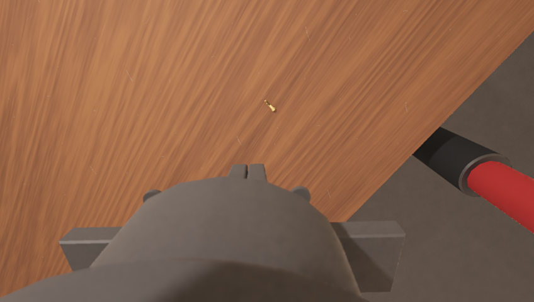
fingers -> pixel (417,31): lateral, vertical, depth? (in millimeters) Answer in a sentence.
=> I can touch pixel (417,31) with my fingertips by moving 234 mm to the right, 83 mm up and 292 mm forward.
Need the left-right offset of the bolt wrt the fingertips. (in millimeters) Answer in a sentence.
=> For the fingers to line up with the bolt, the hand should shift 15 mm to the right.
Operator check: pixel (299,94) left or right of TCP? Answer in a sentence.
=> In this image, pixel (299,94) sits on the gripper's right.
